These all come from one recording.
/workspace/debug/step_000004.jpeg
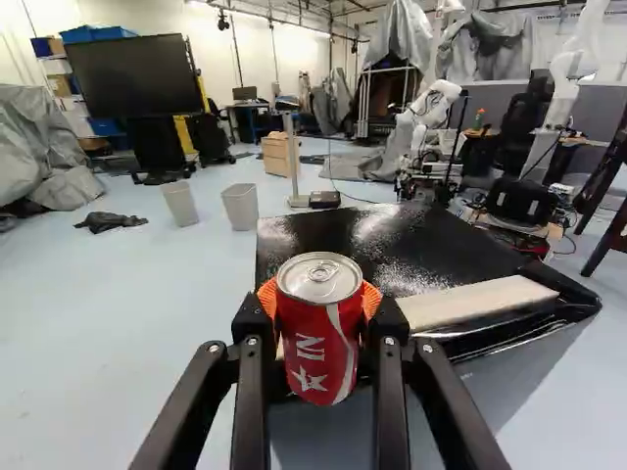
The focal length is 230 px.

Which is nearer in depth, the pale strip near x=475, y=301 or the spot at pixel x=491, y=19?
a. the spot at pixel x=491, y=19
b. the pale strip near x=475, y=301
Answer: b
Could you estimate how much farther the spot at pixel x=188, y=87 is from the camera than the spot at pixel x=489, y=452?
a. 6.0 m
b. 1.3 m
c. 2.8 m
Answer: c
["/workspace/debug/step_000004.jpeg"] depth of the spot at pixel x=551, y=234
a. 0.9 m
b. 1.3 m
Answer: b
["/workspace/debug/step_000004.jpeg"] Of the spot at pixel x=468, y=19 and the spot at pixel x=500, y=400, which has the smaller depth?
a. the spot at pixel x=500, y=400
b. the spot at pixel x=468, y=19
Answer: a
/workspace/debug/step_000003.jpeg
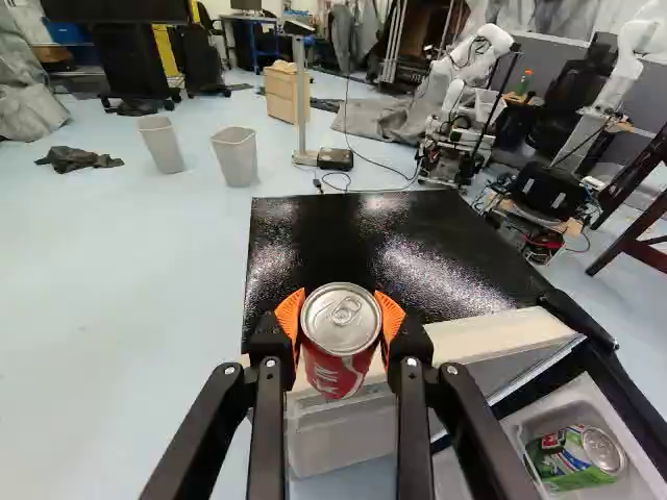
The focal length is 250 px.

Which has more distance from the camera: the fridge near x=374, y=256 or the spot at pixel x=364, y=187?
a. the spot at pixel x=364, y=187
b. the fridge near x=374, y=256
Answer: a
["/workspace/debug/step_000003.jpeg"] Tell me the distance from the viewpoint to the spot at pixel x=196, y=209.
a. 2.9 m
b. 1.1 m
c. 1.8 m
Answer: c
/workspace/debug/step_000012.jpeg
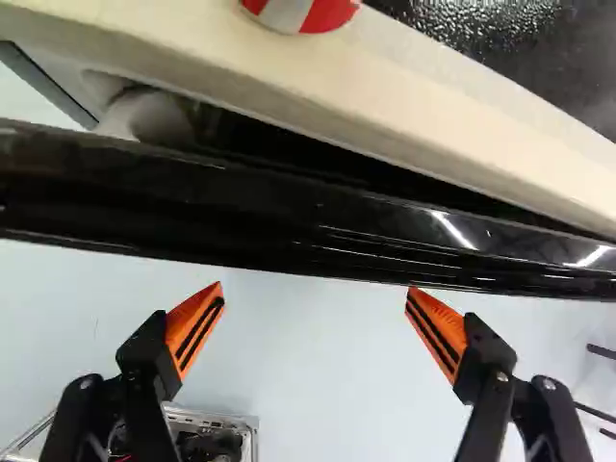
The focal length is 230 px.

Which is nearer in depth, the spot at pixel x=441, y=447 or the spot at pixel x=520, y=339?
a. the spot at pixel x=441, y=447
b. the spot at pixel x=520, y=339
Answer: a
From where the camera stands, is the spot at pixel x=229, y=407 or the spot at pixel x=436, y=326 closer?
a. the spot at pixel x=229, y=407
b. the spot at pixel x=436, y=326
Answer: b
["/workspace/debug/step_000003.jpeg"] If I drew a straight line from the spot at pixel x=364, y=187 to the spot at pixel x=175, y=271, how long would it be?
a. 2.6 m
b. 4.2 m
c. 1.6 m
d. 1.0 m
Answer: c
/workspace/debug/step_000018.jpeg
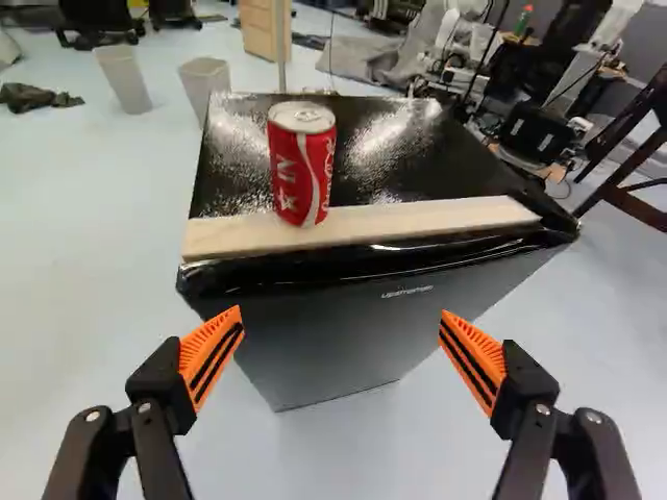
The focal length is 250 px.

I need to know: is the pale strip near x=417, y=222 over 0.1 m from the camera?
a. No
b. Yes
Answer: b
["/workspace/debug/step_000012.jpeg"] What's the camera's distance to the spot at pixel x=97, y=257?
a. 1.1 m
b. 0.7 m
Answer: b
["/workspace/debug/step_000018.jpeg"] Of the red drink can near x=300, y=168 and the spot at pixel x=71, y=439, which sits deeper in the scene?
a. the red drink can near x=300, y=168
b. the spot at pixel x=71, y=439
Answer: a
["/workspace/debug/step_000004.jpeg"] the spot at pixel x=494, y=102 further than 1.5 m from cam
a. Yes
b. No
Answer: a
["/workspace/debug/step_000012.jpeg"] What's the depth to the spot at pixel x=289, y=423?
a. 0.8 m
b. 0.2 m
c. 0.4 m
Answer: a
